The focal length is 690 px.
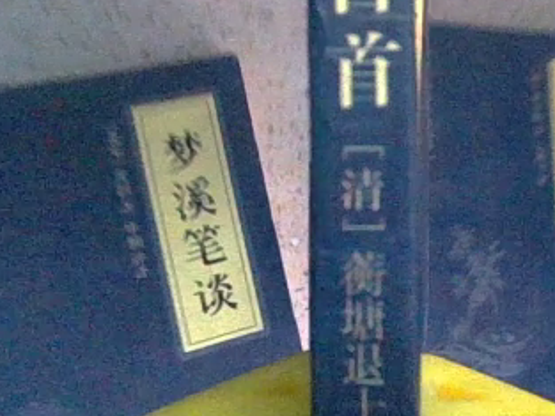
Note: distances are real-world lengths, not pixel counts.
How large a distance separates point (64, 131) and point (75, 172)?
0.01 metres

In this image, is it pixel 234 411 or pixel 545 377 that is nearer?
pixel 234 411

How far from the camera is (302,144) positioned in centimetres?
29.1

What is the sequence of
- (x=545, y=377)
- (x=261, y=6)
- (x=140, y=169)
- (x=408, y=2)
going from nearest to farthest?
(x=408, y=2) < (x=140, y=169) < (x=261, y=6) < (x=545, y=377)

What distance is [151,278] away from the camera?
260 mm

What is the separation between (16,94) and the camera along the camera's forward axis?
0.820 ft

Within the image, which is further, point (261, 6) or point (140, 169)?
point (261, 6)

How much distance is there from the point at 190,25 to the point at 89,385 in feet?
0.46

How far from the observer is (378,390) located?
1.98 inches

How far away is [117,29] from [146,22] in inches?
0.44

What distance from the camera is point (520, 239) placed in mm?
311

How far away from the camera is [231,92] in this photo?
0.27 meters

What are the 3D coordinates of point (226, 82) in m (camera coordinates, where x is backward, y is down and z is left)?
(-0.266, -0.048, 0.019)

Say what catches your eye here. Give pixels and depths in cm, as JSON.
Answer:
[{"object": "raised navy book", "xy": [362, 69], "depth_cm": 4.7}]

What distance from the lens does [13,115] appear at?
0.818ft

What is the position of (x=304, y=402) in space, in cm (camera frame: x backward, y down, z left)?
(-7.8, 2.1, -0.3)

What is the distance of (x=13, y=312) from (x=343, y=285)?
221 mm

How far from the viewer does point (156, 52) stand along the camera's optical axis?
0.897ft
